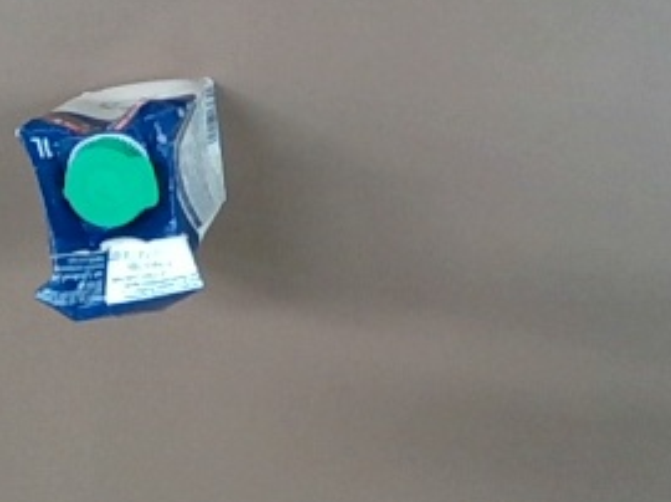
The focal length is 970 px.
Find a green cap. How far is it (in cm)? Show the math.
Location: (113, 182)
Edges: (88, 139), (130, 223)
Apparent size = √((130 − 88)² + (223 − 139)²) = 94 px
Actual size ≈ 3.4 cm
Depth = focal length × actual size / apparent size = 970 × 3.4 / 94 = 35.1 cm
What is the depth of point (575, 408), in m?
0.568
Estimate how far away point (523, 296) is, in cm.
55.7
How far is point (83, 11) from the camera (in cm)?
53.2
